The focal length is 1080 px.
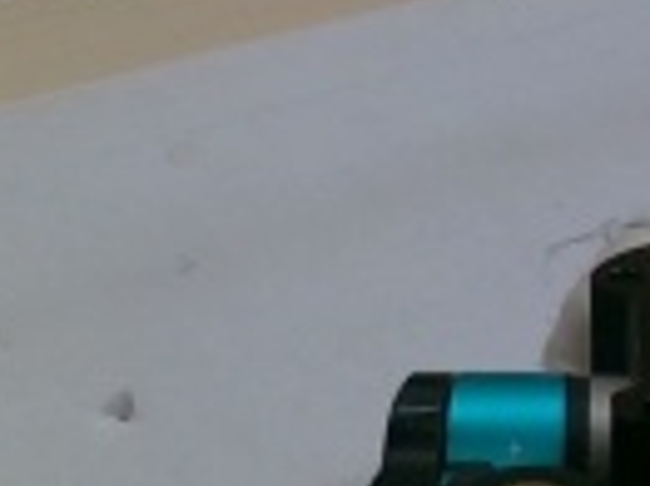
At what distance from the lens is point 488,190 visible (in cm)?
22.6

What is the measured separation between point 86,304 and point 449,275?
68 millimetres

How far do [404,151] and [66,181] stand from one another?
0.069 m

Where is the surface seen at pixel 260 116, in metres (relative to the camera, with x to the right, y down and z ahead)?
(-0.013, -0.028, 0.250)

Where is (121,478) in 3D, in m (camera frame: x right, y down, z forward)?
(-0.032, 0.039, 0.190)

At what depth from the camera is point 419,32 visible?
26.6 cm

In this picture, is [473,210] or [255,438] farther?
[473,210]

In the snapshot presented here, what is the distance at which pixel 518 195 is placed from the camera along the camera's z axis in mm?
224

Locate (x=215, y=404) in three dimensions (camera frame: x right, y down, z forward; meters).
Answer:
(-0.018, 0.028, 0.198)

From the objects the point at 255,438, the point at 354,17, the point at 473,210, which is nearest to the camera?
the point at 255,438

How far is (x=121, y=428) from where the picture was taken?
19.7cm

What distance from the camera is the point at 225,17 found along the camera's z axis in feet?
0.943

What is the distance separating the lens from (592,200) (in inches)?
8.67

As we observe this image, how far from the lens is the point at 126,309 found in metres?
0.216

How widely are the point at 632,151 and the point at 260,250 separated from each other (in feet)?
0.269

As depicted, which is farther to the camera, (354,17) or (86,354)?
(354,17)

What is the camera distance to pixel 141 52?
282 millimetres

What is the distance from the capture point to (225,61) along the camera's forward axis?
0.868 ft

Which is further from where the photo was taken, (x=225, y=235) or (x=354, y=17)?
(x=354, y=17)

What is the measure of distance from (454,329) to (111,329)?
0.063 metres

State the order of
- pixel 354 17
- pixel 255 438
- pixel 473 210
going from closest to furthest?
pixel 255 438
pixel 473 210
pixel 354 17

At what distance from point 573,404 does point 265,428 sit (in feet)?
0.385

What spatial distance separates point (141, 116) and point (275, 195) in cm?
4.1
